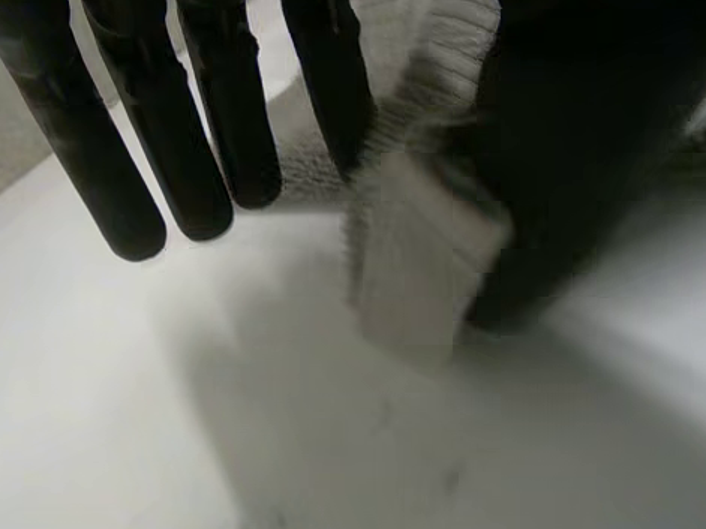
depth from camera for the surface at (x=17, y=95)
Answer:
56.1cm
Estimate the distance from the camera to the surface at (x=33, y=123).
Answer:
57.6cm
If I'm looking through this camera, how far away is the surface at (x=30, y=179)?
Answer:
55.8cm
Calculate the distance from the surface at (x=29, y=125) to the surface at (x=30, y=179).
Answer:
6.0cm
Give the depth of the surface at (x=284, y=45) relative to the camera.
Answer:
46.3cm
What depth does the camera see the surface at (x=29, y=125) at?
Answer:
57.3cm
